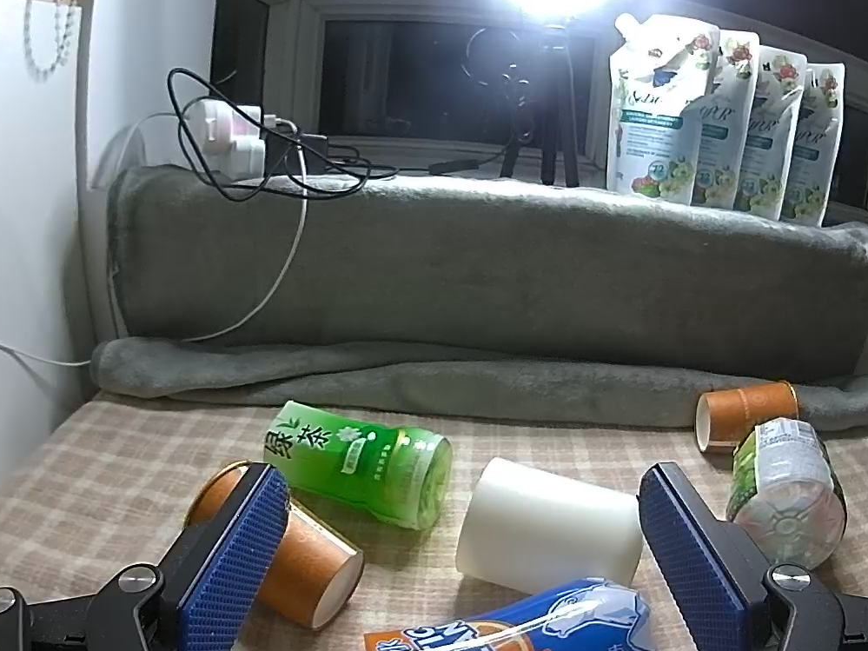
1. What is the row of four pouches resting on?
The pouches are standing on the ledge covered with grey fabric, in front of the window.
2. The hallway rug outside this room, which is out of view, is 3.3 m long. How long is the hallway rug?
The hallway rug is 3.3 m long.
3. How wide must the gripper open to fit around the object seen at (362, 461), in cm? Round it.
Approximately 6 cm.
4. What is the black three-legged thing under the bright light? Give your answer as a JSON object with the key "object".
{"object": "tripod"}
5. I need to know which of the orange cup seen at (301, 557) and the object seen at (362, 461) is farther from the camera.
The object seen at (362, 461) is farther.
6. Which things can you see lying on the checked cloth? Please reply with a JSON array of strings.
["green bottle with Chinese characters", "two orange-brown cups", "white cylindrical object", "blue and orange package", "clear bottle with a green and white label"]
